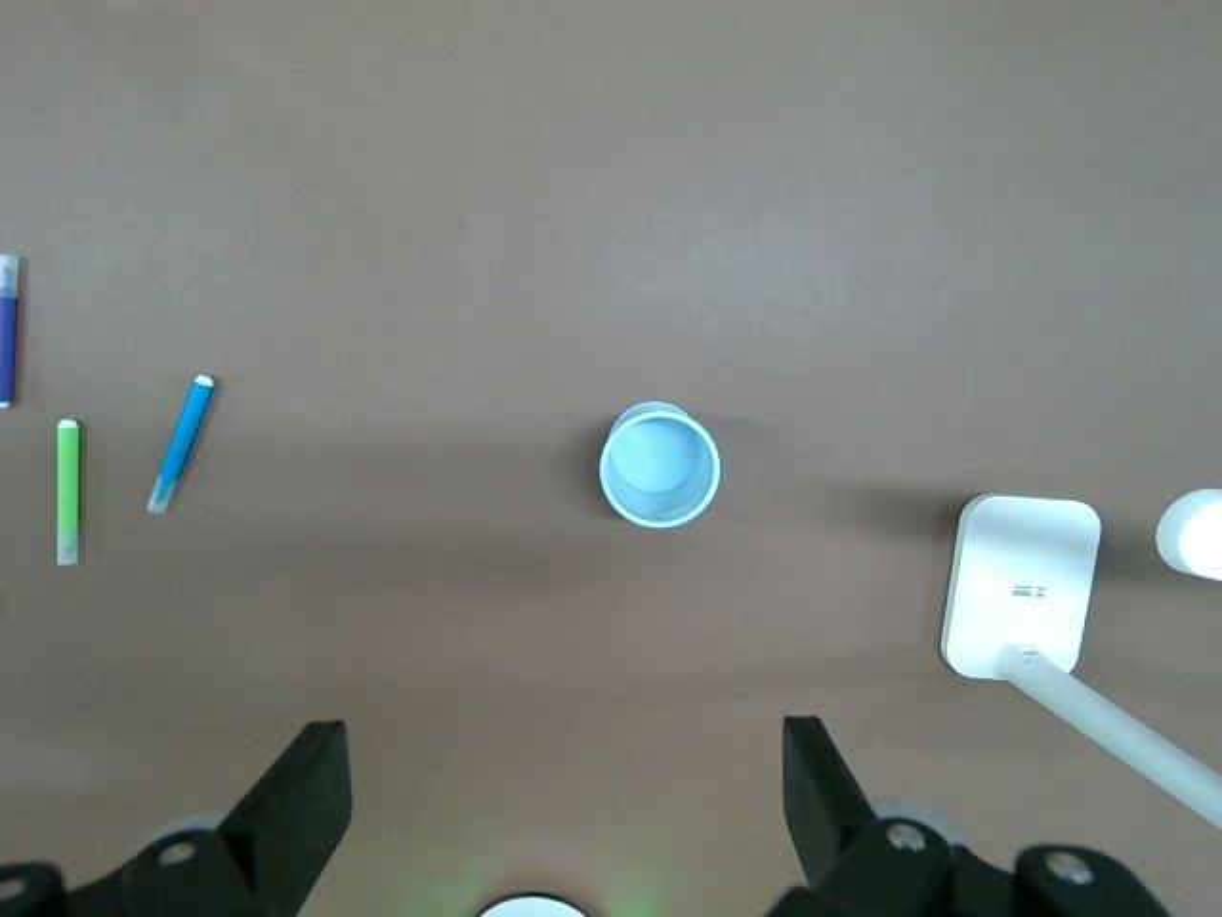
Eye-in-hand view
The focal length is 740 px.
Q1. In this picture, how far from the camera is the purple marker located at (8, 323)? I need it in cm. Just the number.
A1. 63.3

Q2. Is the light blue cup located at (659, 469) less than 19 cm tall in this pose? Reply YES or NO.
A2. YES

